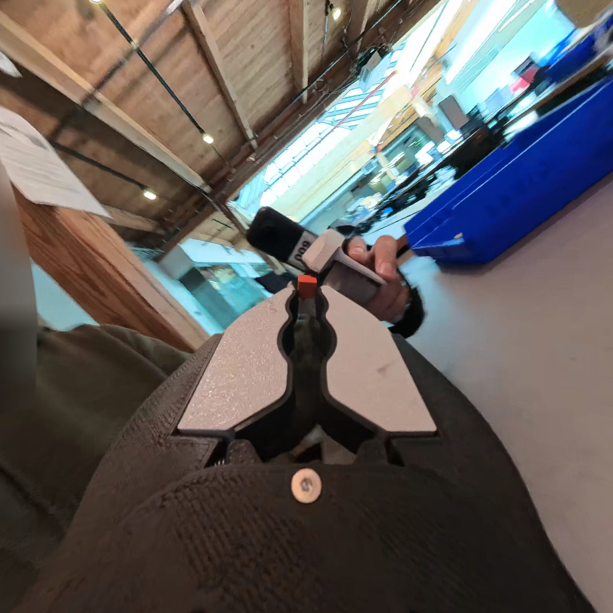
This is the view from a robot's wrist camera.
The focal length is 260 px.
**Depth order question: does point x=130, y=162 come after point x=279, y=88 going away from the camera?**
no

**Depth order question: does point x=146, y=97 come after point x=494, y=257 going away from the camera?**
yes

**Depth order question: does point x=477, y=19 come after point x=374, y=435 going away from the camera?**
yes

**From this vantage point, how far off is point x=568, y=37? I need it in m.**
~3.61 m

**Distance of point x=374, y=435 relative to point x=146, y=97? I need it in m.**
~4.16 m

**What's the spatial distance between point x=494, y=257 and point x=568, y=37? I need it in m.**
~5.97 m

